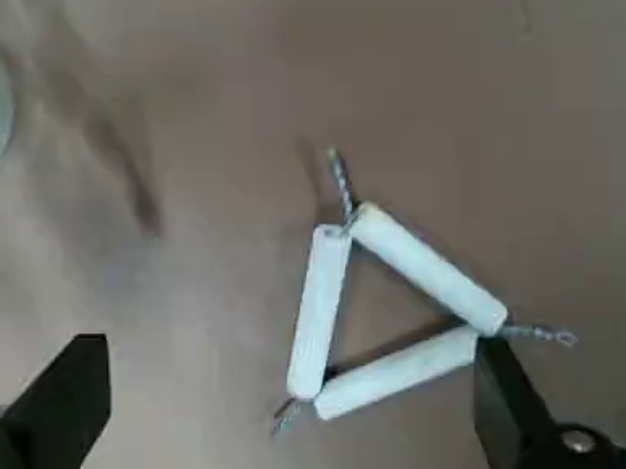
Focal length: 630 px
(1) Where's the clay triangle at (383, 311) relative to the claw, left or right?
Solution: Right.
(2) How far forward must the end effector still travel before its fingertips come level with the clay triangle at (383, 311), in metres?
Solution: 0.039 metres.
